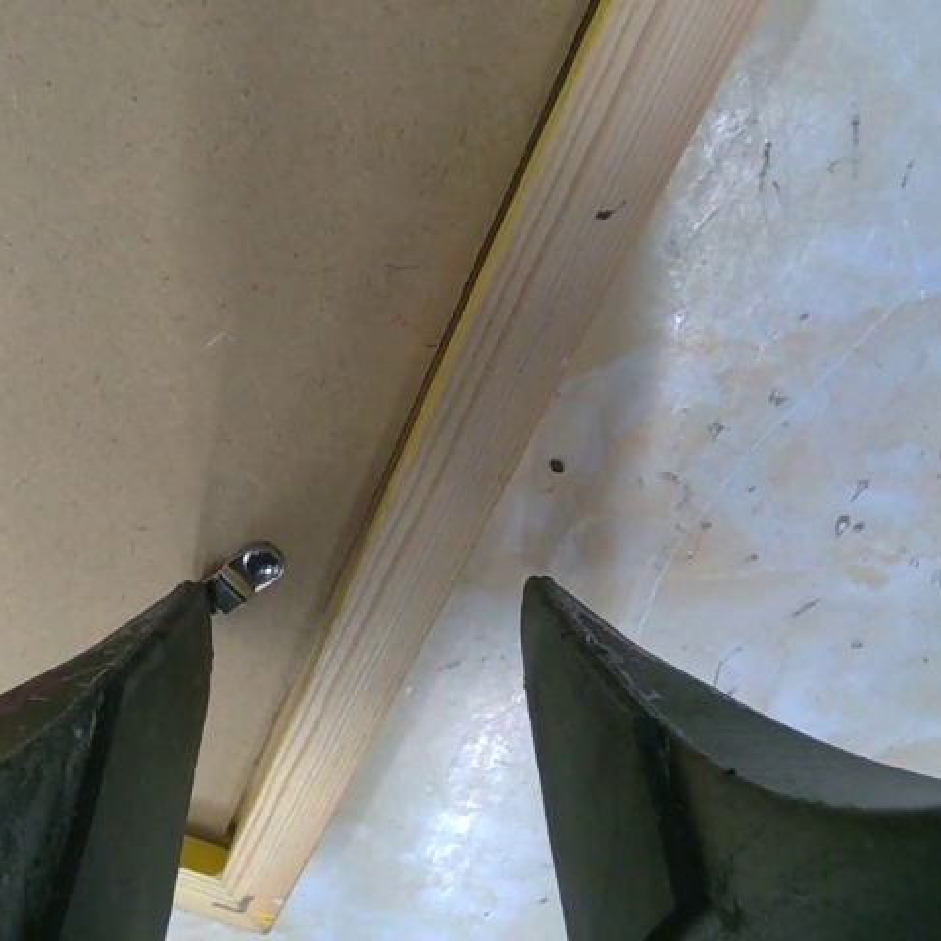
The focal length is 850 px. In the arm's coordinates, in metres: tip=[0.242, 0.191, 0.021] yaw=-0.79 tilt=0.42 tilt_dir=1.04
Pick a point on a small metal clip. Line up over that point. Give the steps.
Small metal clip: pixel (251, 569)
Spot straight below the gripper: (366, 593)
Error right in the picture ≈ -0.021 m
Error up in the picture ≈ 0.000 m
Picture right, in the arm's axes = (cos(yaw), sin(yaw)) = (cos(-0.79), sin(-0.79)) = (0.704, -0.710)
Picture up, in the arm's axes = (-sin(yaw), cos(yaw)) = (0.710, 0.704)
Move = error right × picture right + error up × picture up = -0.021 × (0.704, -0.710) + 0.000 × (0.710, 0.704) = (-0.015, 0.015) m
Target = tip + move = (0.242, 0.191) + (-0.015, 0.015) = (0.227, 0.206) m
Distance to move = √((-0.015)² + 0.015²) = 0.021 m
Already lined up (within 0.02 m)? 0.021 ≥ 0.02, so no
